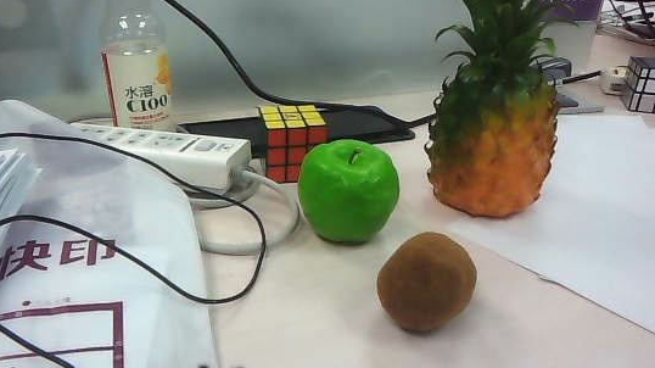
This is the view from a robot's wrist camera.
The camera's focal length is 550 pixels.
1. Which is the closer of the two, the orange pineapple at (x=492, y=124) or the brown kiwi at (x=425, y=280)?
The brown kiwi.
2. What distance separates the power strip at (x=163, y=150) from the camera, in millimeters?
488 millimeters.
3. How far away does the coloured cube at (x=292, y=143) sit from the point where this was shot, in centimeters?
50.6 centimeters.
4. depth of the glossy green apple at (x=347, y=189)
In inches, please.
15.7 inches.
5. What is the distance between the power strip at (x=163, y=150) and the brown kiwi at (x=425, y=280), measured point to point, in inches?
10.3 inches.
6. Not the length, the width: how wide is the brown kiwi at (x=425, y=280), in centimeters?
6.2 centimeters.
